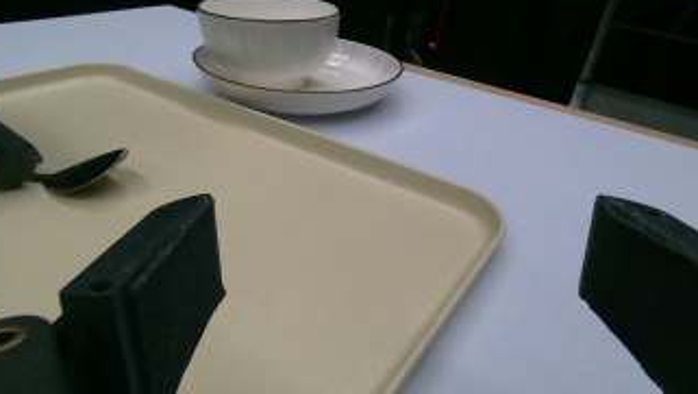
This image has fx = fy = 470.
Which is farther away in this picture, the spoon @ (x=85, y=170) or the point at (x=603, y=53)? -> point at (x=603, y=53)
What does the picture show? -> A beige tray with a dark spoon on it sits on a pale table, next to a white cup on a saucer, with black gripper fingers in the foreground.
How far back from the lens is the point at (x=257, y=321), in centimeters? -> 19.3
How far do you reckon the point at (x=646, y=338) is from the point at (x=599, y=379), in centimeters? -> 11.6
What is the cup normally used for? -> Drinking tea or coffee
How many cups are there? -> One cup
